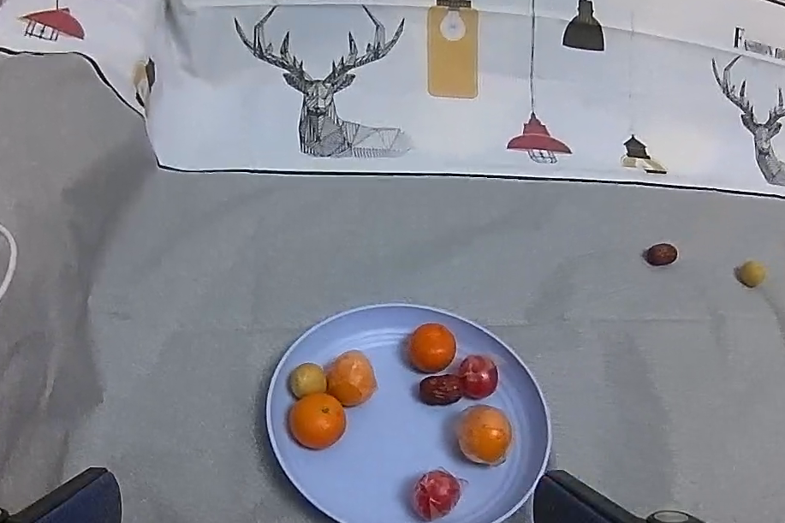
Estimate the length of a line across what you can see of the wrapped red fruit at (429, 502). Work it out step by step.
Physical size ≈ 3.4 cm
Endpoints: (419, 518), (449, 473)
Size in the image = √((449 − 419)² + (518 − 473)²) = 54 px
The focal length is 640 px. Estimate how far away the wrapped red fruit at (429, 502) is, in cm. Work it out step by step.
Depth = focal length × physical size / size in the image = 640 × 3.4 / 54 = 40.3 cm
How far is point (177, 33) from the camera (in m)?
0.658
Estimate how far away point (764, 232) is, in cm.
62.7
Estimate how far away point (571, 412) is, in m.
0.463
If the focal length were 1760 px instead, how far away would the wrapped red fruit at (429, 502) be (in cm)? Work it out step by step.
Depth = focal length × physical size / size in the image = 1760 × 3.4 / 54 = 110.8 cm
